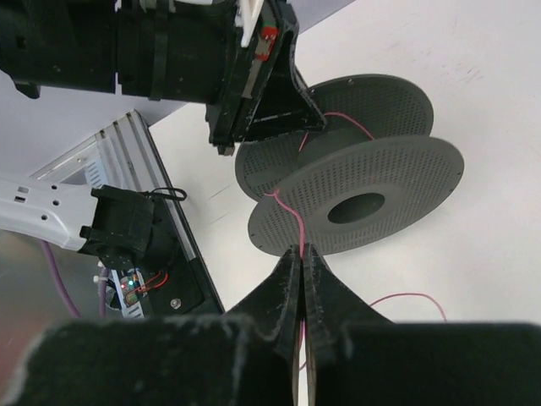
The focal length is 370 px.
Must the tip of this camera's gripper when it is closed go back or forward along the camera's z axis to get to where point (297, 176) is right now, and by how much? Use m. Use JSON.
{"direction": "forward", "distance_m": 0.102}

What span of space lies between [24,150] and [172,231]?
35.5 cm

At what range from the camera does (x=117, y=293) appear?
0.53m

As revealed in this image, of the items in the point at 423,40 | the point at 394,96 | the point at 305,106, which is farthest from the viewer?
the point at 423,40

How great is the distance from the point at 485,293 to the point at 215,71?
36.5 centimetres

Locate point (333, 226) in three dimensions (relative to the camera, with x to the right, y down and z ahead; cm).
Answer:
(5.8, 2.1, 33.0)

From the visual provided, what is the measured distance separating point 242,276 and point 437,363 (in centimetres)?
47.4

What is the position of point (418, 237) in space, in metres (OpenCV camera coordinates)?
(0.184, 0.042, 0.434)

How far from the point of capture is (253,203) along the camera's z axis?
53.6 cm

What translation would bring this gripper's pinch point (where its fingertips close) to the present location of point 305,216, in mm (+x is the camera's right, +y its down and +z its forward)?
(16, -8, 154)

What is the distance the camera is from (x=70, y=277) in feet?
1.91

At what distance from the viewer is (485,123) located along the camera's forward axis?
46.6 cm

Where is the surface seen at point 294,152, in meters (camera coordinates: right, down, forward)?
(0.022, -0.045, 0.325)

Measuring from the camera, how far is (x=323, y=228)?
330 mm

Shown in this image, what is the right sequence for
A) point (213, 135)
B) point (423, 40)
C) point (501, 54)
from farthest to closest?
point (423, 40)
point (501, 54)
point (213, 135)

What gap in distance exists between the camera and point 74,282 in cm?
57.5

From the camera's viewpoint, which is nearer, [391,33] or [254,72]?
[254,72]

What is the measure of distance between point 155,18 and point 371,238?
29.0 cm

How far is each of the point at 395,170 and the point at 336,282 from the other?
0.626ft

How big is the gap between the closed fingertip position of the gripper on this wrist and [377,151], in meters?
0.12

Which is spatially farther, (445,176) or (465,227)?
(465,227)

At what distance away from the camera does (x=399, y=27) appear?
58.8 cm

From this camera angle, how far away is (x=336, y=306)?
0.268 feet

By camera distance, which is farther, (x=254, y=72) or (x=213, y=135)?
(x=213, y=135)

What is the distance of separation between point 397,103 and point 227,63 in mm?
157

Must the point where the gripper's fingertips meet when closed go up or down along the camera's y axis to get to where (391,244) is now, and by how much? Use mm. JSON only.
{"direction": "down", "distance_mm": 32}

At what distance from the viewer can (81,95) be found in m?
0.66
